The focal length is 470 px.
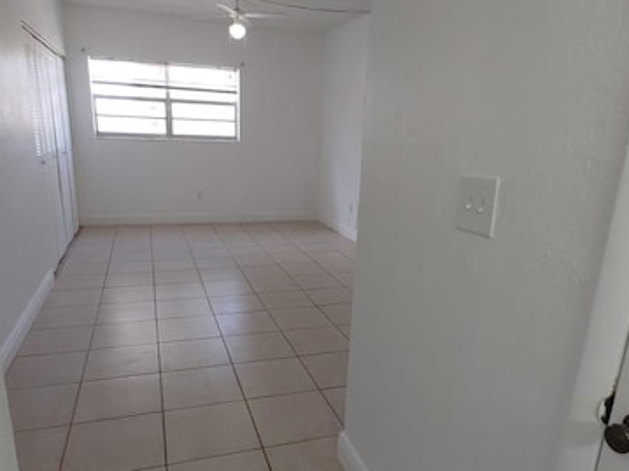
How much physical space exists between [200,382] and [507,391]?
5.74 ft

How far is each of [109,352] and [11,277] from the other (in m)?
0.69

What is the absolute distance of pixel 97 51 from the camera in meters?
5.28

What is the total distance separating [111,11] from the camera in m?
5.21

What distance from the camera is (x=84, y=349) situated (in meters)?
2.64

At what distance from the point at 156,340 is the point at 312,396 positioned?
3.61ft

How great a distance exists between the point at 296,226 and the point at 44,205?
317 cm

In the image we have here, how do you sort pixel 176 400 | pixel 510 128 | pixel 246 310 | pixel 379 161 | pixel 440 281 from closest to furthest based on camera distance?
1. pixel 510 128
2. pixel 440 281
3. pixel 379 161
4. pixel 176 400
5. pixel 246 310

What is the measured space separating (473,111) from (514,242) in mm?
302

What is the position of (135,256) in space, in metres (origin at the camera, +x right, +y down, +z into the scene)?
(-1.75, 0.22, 4.52)

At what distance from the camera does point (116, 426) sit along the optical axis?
1.96m

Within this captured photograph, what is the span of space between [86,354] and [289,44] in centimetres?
466

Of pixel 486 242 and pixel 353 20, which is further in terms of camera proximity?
pixel 353 20

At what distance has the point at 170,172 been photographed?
587cm

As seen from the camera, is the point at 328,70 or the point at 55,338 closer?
the point at 55,338

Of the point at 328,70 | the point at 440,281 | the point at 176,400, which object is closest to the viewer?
the point at 440,281

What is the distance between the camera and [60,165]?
4509mm

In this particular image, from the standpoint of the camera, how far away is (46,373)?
2.36 m

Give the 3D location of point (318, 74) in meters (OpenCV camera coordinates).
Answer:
(0.04, -2.07, 6.15)

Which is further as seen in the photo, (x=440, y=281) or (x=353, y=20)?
(x=353, y=20)

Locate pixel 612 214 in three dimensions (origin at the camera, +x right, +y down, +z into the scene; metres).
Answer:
(0.45, -0.03, 0.71)

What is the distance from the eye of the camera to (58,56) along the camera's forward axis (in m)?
4.68

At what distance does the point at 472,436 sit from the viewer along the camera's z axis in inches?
41.5
